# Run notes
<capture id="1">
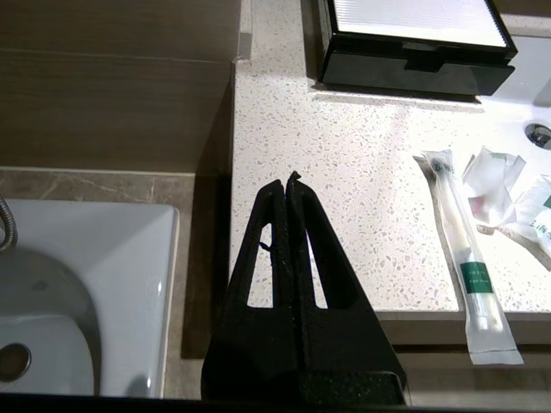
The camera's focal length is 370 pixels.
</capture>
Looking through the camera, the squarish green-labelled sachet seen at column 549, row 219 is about 38 centimeters away.
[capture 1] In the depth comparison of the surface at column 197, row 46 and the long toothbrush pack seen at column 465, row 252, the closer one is the long toothbrush pack seen at column 465, row 252.
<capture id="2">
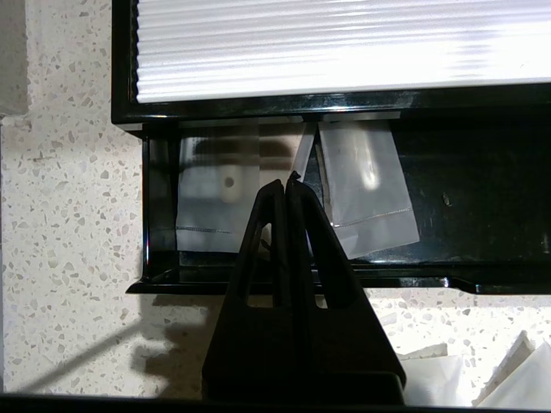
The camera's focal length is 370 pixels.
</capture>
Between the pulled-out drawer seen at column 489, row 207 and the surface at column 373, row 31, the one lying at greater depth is the pulled-out drawer seen at column 489, row 207.
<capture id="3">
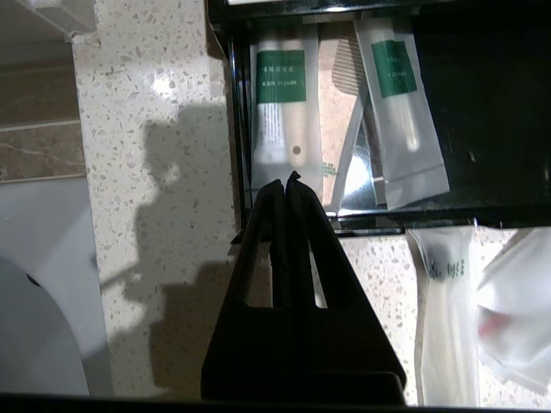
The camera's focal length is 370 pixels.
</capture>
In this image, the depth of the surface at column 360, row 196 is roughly 23 centimeters.
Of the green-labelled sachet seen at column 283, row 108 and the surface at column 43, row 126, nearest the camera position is the green-labelled sachet seen at column 283, row 108.
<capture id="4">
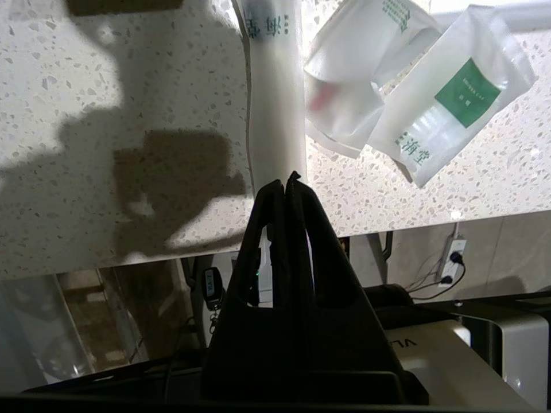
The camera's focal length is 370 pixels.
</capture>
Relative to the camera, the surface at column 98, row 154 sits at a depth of 22 centimeters.
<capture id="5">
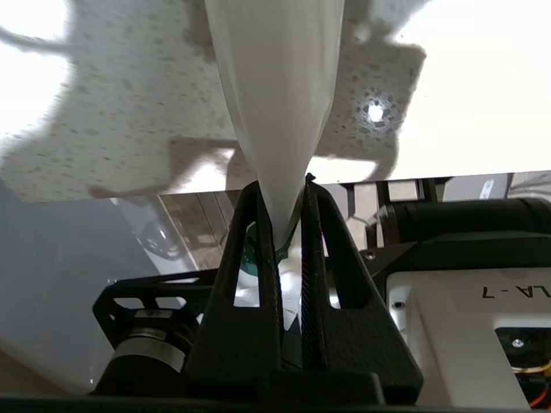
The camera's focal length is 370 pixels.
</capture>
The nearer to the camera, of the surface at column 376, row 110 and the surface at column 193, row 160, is the surface at column 376, row 110.
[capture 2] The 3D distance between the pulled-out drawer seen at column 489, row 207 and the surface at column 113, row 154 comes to 19 centimeters.
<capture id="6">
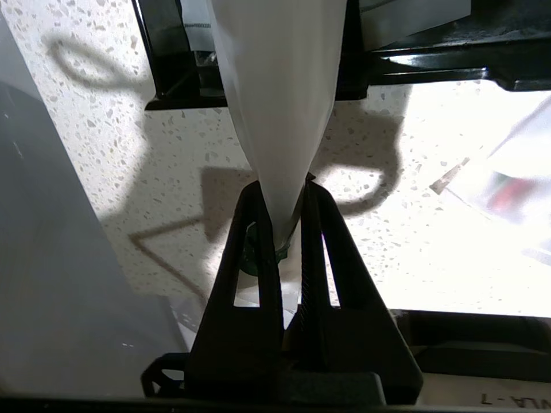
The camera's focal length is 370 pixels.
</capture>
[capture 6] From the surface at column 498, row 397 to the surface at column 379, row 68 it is 36 centimeters.
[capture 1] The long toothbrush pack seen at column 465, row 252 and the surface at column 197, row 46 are 35 centimeters apart.
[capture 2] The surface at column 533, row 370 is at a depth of 17 centimeters.
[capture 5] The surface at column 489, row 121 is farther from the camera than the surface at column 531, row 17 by 3 centimeters.
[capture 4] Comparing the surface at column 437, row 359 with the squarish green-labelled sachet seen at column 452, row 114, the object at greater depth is the surface at column 437, row 359.
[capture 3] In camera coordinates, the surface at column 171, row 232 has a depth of 24 centimeters.
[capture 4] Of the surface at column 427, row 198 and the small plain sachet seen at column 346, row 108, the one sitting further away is the surface at column 427, row 198.
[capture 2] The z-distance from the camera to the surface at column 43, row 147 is 20 centimeters.
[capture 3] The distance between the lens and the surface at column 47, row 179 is 48 centimeters.
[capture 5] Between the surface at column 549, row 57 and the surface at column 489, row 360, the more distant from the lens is the surface at column 489, row 360.
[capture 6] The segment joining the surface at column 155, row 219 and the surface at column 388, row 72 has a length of 17 centimeters.
